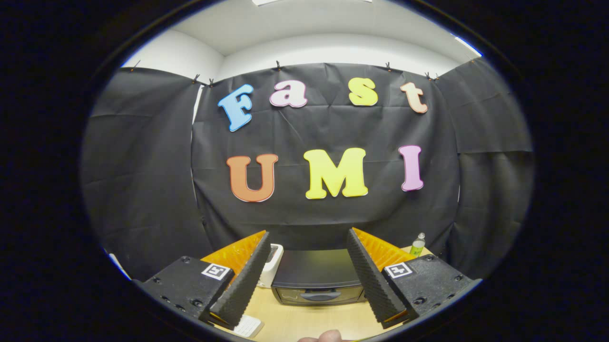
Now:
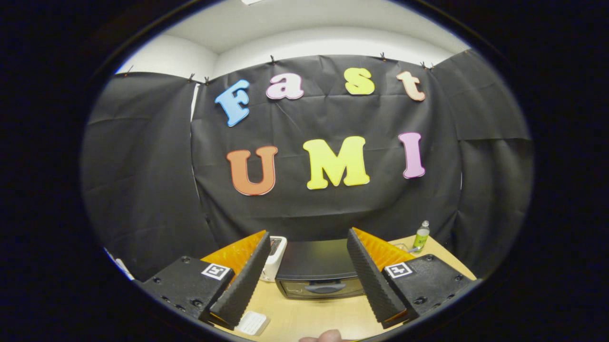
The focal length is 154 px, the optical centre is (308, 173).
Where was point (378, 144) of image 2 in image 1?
[378, 156]
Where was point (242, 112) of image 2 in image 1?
[244, 118]
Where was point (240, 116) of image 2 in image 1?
[243, 122]
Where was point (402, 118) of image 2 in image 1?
[403, 131]
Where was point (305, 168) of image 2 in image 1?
[305, 177]
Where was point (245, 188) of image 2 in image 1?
[243, 194]
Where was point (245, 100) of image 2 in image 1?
[248, 106]
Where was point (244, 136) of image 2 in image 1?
[245, 142]
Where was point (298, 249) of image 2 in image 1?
[294, 258]
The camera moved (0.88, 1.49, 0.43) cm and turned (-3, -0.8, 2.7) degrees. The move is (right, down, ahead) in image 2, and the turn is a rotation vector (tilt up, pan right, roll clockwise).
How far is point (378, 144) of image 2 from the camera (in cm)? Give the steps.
Same point in image 1: (378, 156)
Lens distortion: too large to triangulate
Estimated depth ≈ 76.3 cm
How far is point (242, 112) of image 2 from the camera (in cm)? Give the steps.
Same point in image 1: (244, 118)
Lens distortion: too large to triangulate
Estimated depth ≈ 78.4 cm
